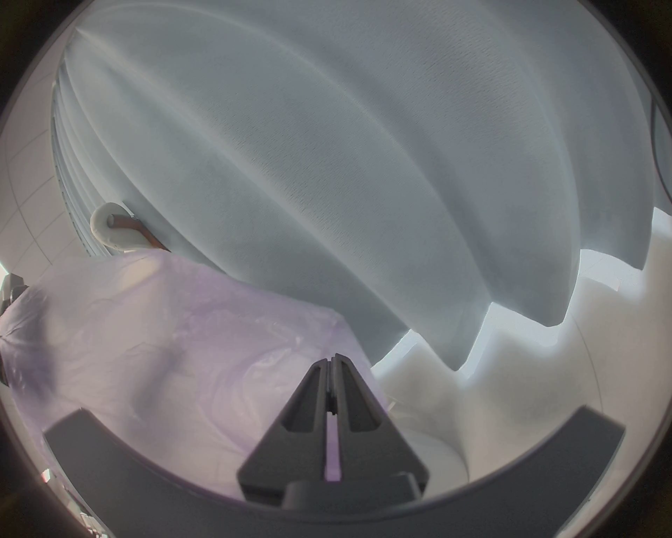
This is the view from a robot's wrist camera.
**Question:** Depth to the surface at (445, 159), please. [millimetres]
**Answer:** ~147 millimetres

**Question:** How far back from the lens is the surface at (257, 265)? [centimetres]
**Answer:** ~26.7 centimetres

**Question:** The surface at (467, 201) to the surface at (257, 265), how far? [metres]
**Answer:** ~0.290 metres

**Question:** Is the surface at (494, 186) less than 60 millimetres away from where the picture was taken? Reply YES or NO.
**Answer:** NO

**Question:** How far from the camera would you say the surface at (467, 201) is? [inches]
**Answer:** ~6.5 inches

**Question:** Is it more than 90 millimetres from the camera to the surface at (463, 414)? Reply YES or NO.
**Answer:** YES

